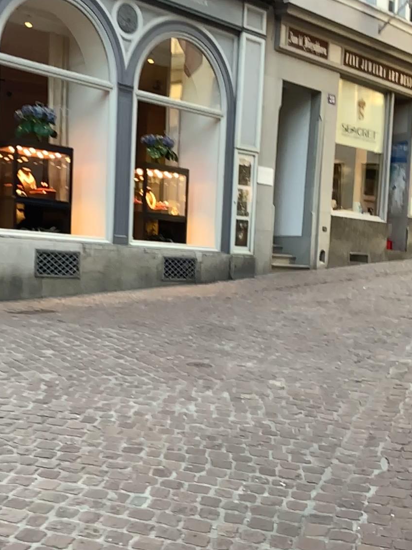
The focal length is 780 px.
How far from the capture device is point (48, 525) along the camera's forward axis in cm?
277

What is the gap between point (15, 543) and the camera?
2599 mm

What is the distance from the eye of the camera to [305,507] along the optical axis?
3.18 meters

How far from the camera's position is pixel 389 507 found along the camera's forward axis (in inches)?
126

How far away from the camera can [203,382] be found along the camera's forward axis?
4949mm

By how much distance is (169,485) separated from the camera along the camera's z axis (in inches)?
128

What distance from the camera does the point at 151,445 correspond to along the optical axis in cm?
373
